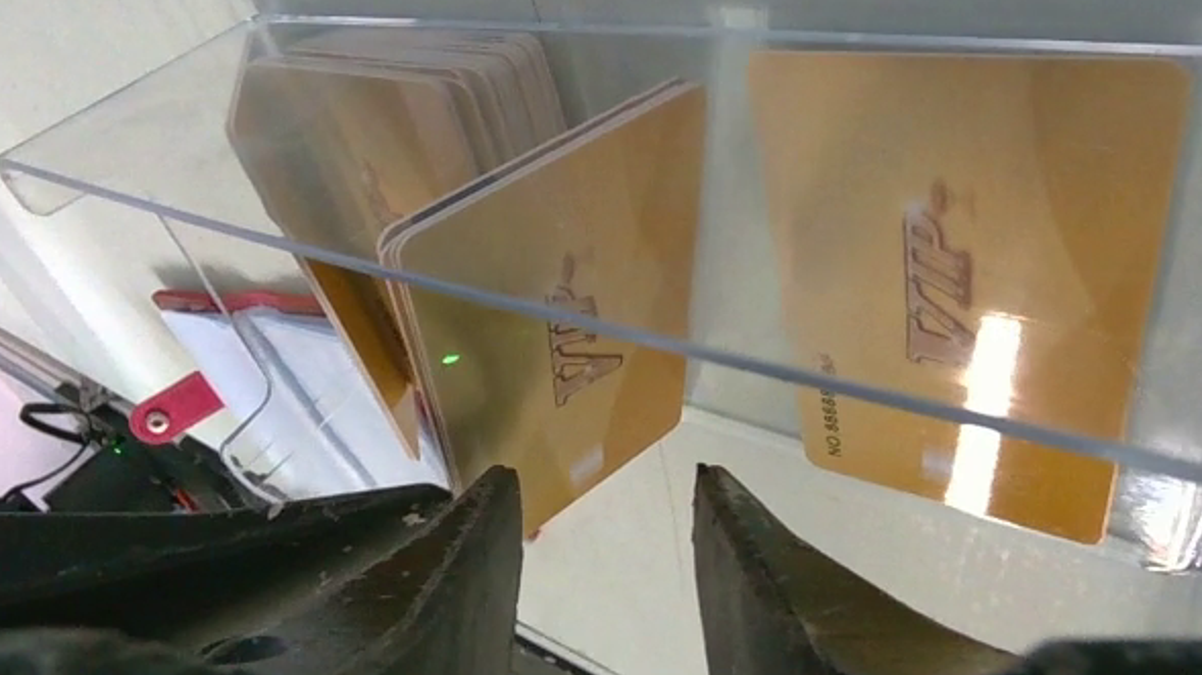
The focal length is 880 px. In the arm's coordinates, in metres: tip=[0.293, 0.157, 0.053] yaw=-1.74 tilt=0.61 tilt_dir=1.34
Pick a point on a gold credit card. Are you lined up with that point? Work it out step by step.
Gold credit card: at (972, 172)
Where the gripper would land, going straight down: (717, 348)
Gap right in the picture ≈ 0.034 m
Gap up in the picture ≈ 0.056 m
Picture right, in the arm's axes = (cos(yaw), sin(yaw)) = (cos(-1.74), sin(-1.74)) = (-0.168, -0.986)
Picture up, in the arm's axes = (-sin(yaw), cos(yaw)) = (0.986, -0.168)
Move = gap right · picture right + gap up · picture up = 0.034 · (-0.168, -0.986) + 0.056 · (0.986, -0.168) = (0.050, -0.043) m
Goal = tip + move = (0.293, 0.157) + (0.050, -0.043) = (0.343, 0.114) m
Distance to move = √(0.050² + (-0.043)²) = 0.066 m
Lined up (within 0.02 m)? 0.066 ≥ 0.02, so no
